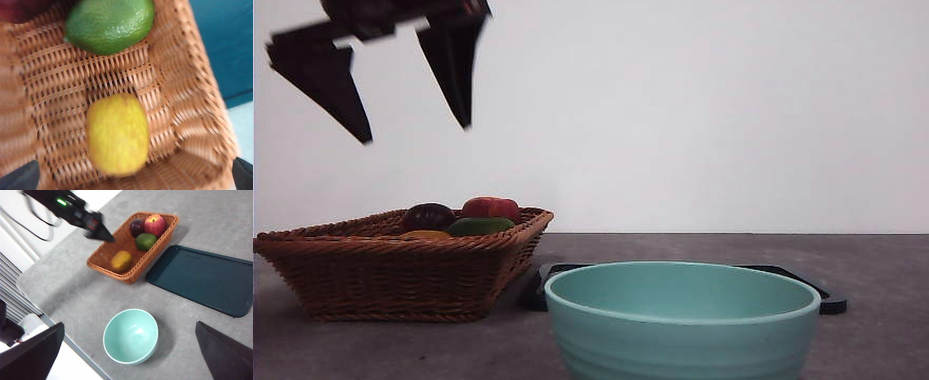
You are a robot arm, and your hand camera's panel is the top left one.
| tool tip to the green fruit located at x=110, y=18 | 14cm |
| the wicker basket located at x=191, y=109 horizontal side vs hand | Right |
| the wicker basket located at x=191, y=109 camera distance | 23cm |
